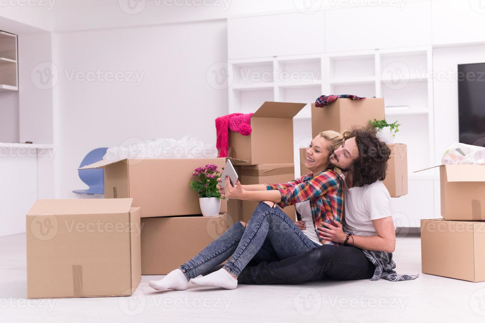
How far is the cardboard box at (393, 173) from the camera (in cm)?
306.4
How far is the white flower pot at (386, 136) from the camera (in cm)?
292.4
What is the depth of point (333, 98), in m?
2.803
